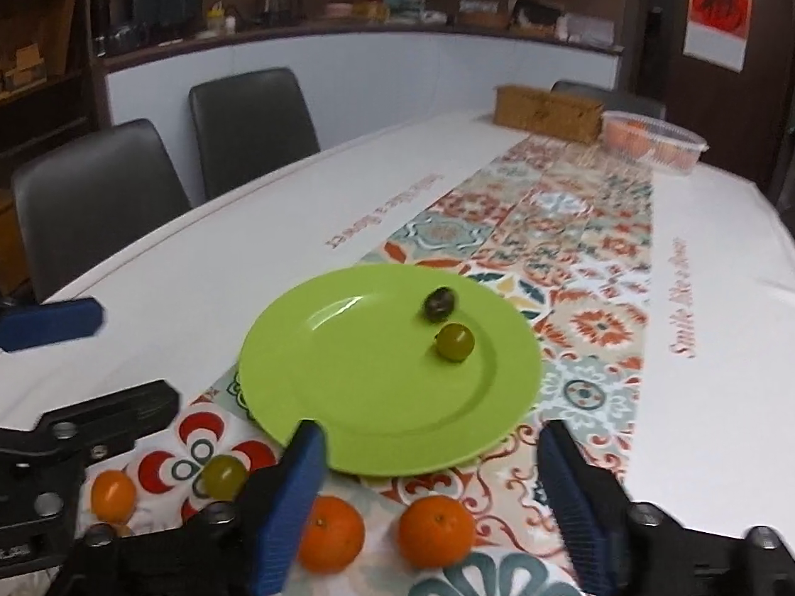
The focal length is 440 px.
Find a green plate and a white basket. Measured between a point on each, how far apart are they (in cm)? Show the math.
Green plate: pixel (340, 351), depth ≈ 33.4 cm
White basket: pixel (644, 140), depth ≈ 84.7 cm
Gap across the image ≈ 68.4 cm
Depth gap = 84.7 - 33.4 = 51.3 cm
Total distance = √(gap across the image² + depth gap²) = √(68.4² + 51.3²) = 85.5 cm
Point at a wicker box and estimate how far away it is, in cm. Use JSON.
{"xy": [568, 117], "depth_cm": 92.5}
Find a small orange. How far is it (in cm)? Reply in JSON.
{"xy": [336, 530], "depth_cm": 19.1}
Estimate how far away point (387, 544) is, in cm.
21.6
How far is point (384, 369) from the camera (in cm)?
32.1
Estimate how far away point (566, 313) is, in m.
0.395
